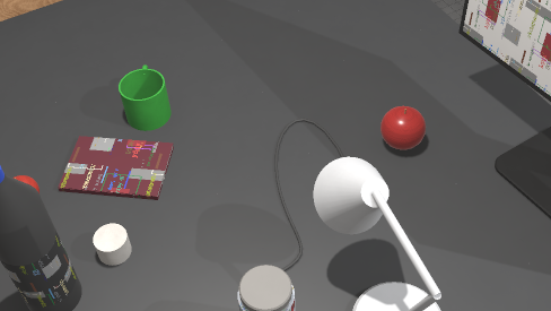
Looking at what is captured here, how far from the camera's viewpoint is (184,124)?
137.8 centimetres

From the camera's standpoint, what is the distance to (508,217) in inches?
47.59

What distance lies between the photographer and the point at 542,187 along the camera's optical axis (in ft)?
4.053

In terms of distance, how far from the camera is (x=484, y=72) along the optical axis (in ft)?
4.717

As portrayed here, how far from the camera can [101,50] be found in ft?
5.033

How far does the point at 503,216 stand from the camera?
1.211 metres

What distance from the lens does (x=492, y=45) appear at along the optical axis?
1261 millimetres

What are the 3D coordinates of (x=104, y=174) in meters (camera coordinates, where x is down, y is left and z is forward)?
(0.034, 0.308, 1.290)

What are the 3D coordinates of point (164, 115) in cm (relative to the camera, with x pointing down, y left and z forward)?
(-7.5, 21.1, 136.8)

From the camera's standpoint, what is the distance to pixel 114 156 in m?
1.318

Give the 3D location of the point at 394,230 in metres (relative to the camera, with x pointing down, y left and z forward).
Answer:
(0.097, -0.154, 0.945)

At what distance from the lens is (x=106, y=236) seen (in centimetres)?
116.3
